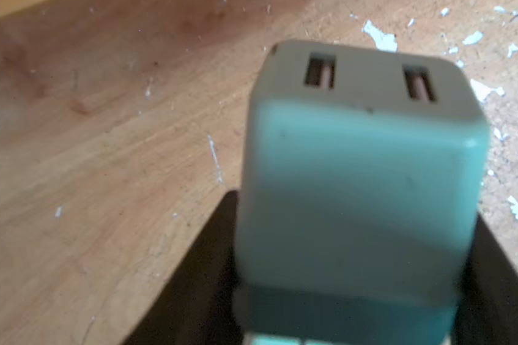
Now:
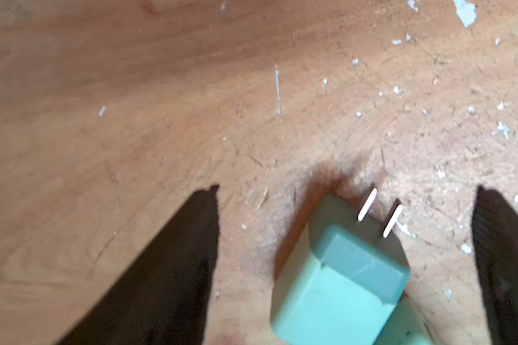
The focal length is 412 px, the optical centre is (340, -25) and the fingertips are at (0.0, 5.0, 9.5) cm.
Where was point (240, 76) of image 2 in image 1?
[177, 153]
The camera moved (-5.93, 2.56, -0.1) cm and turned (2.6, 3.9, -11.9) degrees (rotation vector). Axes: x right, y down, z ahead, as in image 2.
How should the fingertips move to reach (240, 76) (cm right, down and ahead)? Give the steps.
In image 1: (177, 153)
Lens distortion: small
Without the rotation = (177, 153) rotated by (-2.6, -3.9, 11.9) degrees = (103, 139)
Parallax in x = 103 - 240 = -137 px
Pixels from centre = 103 - 340 = -237 px
Depth = (focal length * move right - pixels from centre * move ahead) / parallax = (412 * (-5.93) - (-237) * (-0.1)) / (-137) = (-2443.16 - 23.7) / (-137) = -2466.86 / (-137) = 18.0 cm
Right of the camera ~ -4.4 cm
Down from the camera ~ 4.1 cm
From the fingertips = (right, down, depth) - fingertips = (-4.4, 4.1, 18.0) - (0.0, 5.0, 9.5) = (-4.4, -0.9, 8.5) cm
Between the fingers? no
